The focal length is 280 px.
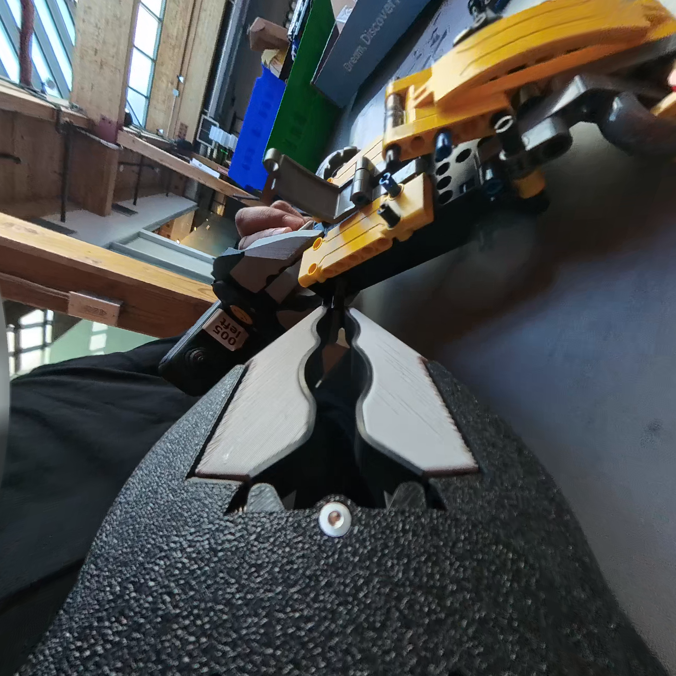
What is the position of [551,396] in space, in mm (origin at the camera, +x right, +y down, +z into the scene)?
(65, 18, 87)

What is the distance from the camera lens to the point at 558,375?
0.285ft

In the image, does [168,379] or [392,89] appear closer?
[392,89]

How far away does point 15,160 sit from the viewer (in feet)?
10.825

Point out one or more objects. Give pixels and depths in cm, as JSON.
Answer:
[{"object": "wooden beam", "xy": [91, 270], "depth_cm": 80.8}, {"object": "dark grey box", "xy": [365, 47], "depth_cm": 33.1}, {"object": "grey table", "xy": [567, 365], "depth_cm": 8.6}, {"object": "blue bin", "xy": [256, 124], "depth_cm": 78.2}, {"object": "green bin", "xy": [300, 102], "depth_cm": 50.6}]

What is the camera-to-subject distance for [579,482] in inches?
2.95

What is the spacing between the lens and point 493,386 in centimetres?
10.5

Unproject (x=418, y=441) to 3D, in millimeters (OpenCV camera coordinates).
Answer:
(20, 26, 71)

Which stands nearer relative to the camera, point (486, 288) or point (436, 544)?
point (436, 544)

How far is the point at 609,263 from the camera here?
84 millimetres

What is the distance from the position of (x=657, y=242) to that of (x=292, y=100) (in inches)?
23.73

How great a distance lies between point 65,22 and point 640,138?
24.258 ft

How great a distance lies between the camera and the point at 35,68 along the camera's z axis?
13.124ft

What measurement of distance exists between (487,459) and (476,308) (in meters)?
0.073

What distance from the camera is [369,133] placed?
299mm

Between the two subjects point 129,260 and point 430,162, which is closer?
point 430,162

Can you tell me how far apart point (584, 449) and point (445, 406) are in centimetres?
3.7

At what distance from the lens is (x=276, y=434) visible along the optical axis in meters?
0.072
